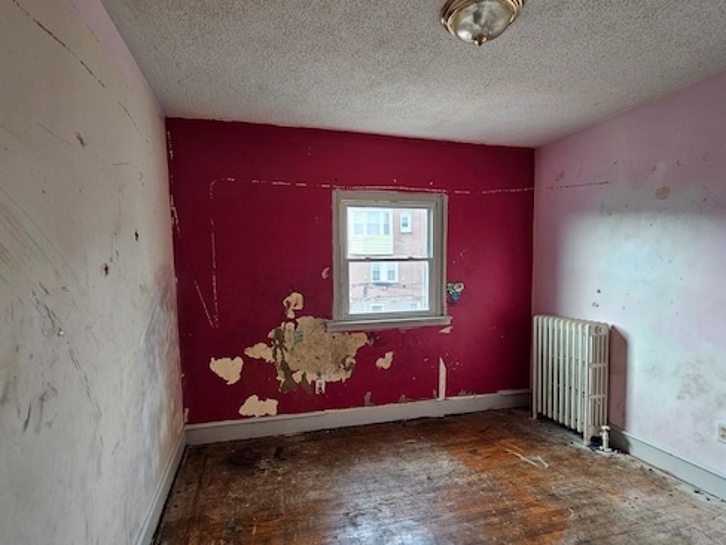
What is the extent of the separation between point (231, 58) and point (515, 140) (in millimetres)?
2371

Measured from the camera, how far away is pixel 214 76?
2.12m

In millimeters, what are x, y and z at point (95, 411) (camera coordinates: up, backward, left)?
(-484, -1262, 926)

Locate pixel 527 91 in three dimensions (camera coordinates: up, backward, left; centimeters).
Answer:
(106, -241, -96)

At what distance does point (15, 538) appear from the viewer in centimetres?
80

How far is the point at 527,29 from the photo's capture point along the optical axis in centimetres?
177

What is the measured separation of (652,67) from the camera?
7.08 feet

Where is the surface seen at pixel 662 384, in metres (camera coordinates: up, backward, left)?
(-0.72, -2.49, -1.89)

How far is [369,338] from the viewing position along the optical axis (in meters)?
3.14

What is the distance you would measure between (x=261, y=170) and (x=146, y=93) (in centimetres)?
87

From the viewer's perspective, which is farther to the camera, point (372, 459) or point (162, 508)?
point (372, 459)

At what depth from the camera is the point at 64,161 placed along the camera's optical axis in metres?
1.14

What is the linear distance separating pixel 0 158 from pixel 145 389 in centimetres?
133

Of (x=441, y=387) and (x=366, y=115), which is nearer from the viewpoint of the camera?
(x=366, y=115)

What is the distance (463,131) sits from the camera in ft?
10.2

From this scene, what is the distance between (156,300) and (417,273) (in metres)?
2.01

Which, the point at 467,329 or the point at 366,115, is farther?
the point at 467,329

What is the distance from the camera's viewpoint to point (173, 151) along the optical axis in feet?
8.79

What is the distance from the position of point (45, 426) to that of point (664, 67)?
305cm

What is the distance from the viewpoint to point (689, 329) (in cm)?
236

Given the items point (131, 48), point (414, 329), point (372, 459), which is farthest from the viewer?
point (414, 329)

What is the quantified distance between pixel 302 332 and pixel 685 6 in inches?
105

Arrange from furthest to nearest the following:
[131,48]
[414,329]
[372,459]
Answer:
[414,329] → [372,459] → [131,48]
